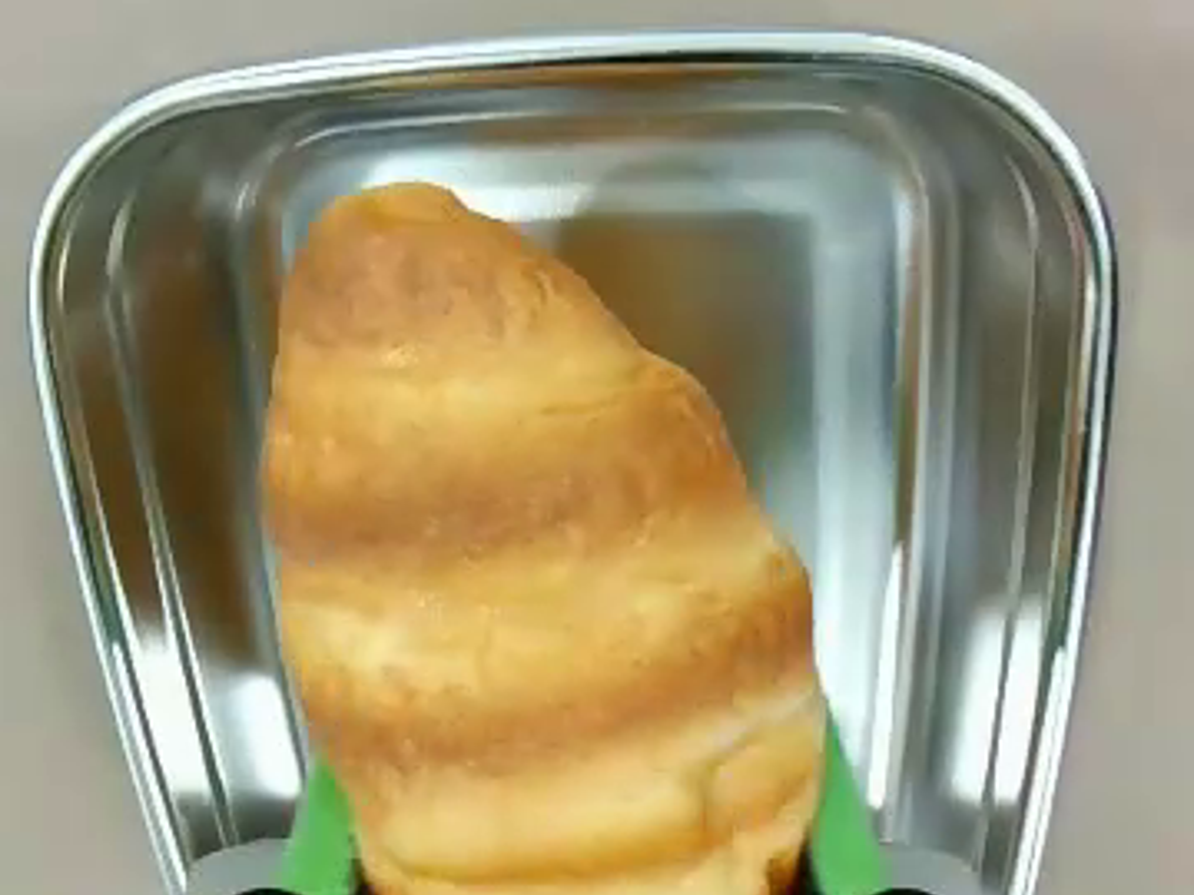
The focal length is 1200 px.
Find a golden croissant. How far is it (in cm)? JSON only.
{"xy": [545, 674], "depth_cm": 10.2}
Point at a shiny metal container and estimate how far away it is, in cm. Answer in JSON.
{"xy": [575, 61], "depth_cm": 12.2}
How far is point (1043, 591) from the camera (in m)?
0.152
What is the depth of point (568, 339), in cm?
10.7
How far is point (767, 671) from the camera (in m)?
0.109
